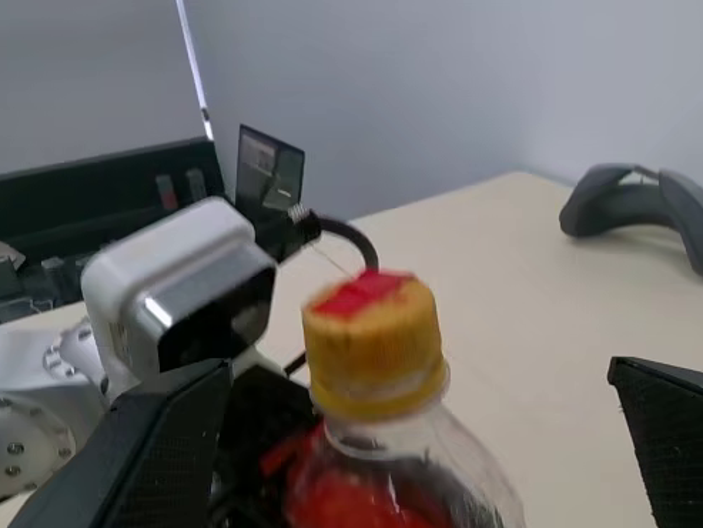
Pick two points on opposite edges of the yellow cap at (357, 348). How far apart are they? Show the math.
True size: about 3.2 cm
Edges: (306, 358), (439, 333)
Size in the image = sqrt((439 - 306)^2 + (358 - 333)^2) = 135 px
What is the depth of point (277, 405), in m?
0.175
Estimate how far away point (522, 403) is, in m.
0.413
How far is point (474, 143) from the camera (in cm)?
88.4
